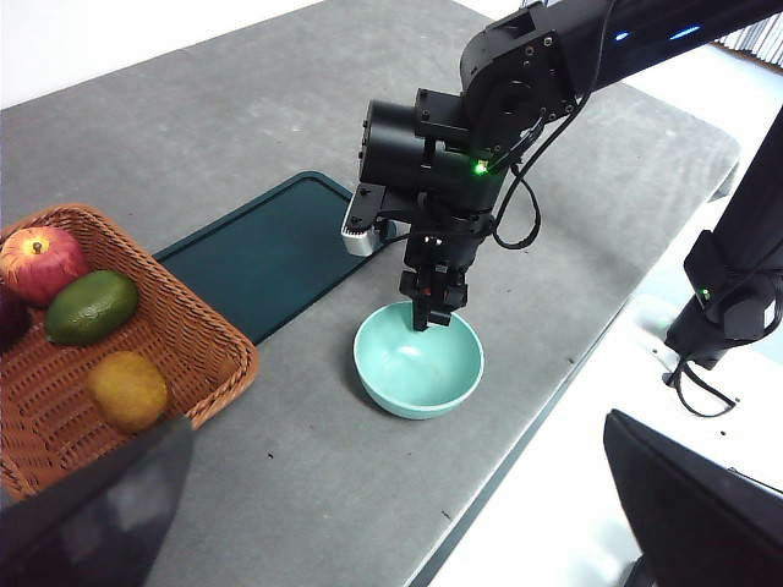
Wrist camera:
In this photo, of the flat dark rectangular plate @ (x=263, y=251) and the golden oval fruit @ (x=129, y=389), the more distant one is the flat dark rectangular plate.
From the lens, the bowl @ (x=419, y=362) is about 22.0 in away.
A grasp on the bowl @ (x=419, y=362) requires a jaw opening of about 4.7 in.
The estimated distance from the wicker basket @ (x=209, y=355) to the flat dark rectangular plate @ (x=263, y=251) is 6.7 in.
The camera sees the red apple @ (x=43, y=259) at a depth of 19.6 in.
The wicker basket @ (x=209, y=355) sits 19.8 in from the camera.
